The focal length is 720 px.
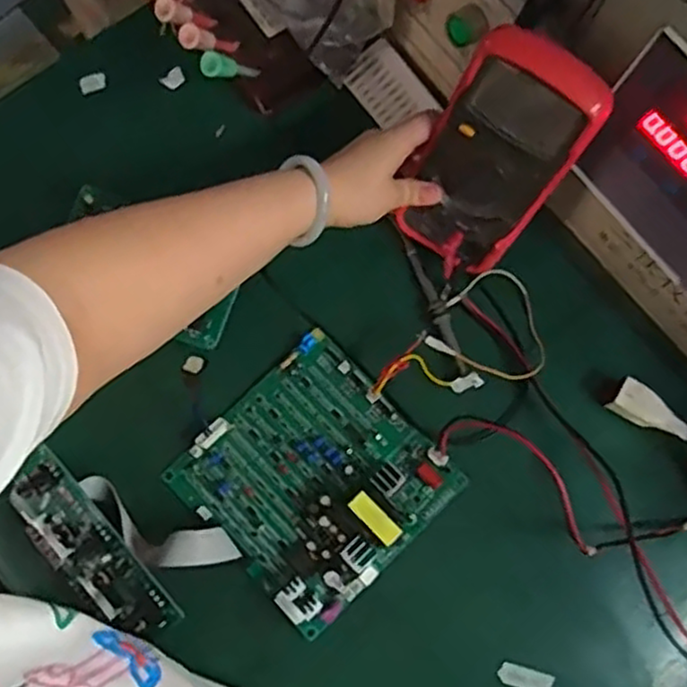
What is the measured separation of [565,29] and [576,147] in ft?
0.262

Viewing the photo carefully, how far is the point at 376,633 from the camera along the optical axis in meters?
0.569

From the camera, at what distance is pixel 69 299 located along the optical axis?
370mm

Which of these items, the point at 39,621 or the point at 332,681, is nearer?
the point at 39,621

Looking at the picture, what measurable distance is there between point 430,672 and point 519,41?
0.465 m

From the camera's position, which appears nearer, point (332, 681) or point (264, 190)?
point (264, 190)

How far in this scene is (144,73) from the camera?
0.655 m

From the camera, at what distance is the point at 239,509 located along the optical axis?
0.583m

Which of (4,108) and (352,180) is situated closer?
(352,180)

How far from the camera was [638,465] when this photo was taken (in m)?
0.581

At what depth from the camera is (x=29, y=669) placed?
241 millimetres

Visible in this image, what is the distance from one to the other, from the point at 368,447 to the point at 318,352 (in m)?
0.089

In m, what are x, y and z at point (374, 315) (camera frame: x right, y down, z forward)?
(0.027, -0.024, 0.618)

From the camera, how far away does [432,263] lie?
2.006 feet

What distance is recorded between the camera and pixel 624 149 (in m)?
0.522

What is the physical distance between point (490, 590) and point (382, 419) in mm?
160

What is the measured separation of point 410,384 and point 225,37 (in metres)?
0.340

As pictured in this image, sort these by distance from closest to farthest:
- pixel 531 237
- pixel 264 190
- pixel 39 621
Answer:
pixel 39 621 < pixel 264 190 < pixel 531 237

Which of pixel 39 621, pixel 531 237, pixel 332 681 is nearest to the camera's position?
pixel 39 621

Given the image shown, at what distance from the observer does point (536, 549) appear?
0.574 m

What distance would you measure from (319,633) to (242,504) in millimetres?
118

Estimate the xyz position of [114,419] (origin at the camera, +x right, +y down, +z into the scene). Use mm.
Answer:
(-183, 61, 575)

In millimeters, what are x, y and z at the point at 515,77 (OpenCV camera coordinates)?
(114, -176, 476)
